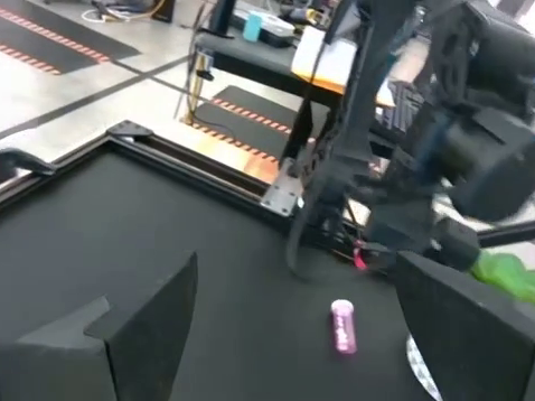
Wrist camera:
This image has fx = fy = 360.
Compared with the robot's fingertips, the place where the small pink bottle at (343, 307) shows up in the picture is lower.
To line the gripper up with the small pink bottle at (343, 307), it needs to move 92 mm to the right.
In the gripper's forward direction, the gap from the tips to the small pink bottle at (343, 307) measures 309 mm.
